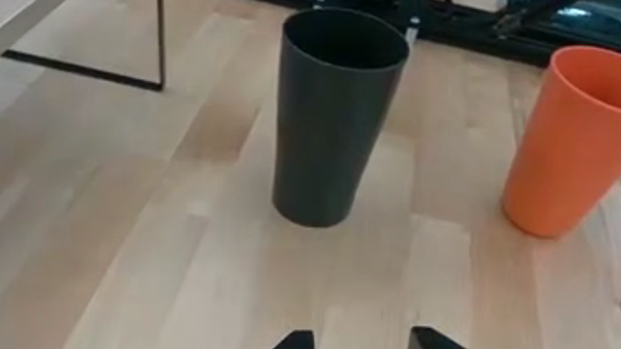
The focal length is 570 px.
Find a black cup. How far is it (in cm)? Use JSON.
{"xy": [344, 51], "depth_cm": 37.4}
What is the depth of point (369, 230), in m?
0.423
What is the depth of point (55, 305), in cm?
33.6
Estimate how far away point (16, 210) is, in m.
0.382
